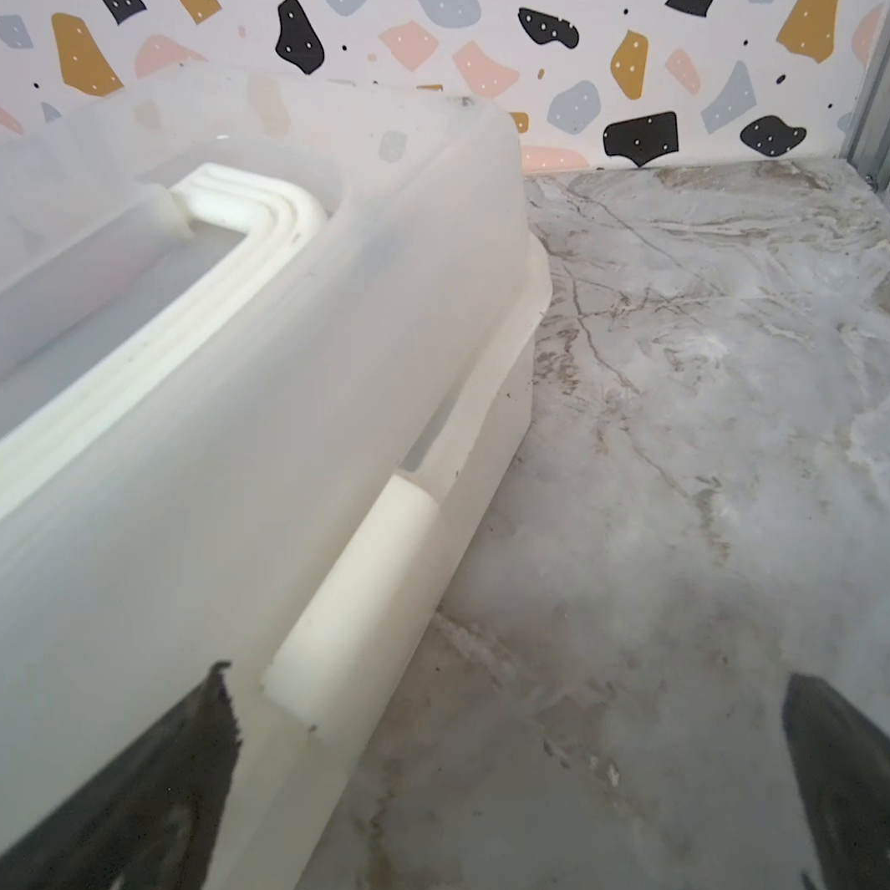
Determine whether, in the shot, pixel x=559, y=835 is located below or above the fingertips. below
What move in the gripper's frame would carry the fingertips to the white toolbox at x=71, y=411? 0.082 meters to the left, 0.039 meters up and 0.027 meters forward
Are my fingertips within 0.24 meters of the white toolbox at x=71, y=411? yes
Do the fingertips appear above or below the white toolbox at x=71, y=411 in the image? below
